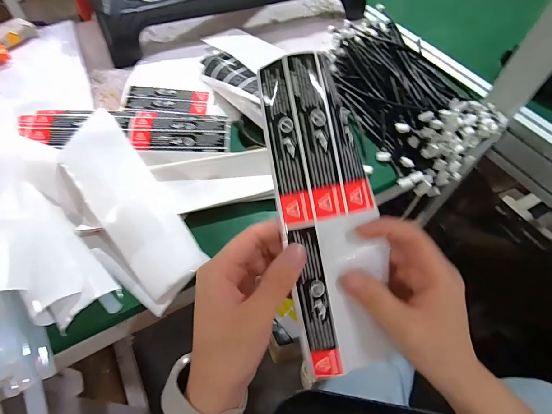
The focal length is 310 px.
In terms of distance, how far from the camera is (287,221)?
23.1 centimetres

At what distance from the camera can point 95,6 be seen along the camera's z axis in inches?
18.50

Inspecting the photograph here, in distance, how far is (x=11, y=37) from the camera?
528 millimetres

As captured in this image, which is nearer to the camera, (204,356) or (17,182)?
(204,356)

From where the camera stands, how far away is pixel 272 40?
0.60m

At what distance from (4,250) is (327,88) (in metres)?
0.33

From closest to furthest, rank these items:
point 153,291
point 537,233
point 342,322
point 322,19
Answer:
1. point 342,322
2. point 153,291
3. point 322,19
4. point 537,233

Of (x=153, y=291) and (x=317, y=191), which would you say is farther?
(x=153, y=291)

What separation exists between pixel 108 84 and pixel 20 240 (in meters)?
0.28

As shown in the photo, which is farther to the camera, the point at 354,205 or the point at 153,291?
the point at 153,291

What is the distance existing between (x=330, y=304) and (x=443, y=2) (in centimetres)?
138.5

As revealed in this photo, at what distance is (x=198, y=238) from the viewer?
0.34 metres

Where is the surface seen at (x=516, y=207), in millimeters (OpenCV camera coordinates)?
(961, 1, 1274)

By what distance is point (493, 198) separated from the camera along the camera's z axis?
4.294ft

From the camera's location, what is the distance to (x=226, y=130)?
1.367ft

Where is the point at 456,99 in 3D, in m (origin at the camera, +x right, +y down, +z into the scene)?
(0.240, -0.143, 0.421)

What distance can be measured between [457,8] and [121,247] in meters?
1.38

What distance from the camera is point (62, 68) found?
0.49m

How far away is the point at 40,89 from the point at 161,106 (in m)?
0.19

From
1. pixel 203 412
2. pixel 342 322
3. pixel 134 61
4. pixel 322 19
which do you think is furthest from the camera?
pixel 322 19

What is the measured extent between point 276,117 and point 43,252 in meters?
0.26

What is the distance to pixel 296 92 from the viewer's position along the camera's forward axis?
0.22 m

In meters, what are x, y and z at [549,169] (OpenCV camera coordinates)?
(0.408, -0.056, 0.476)
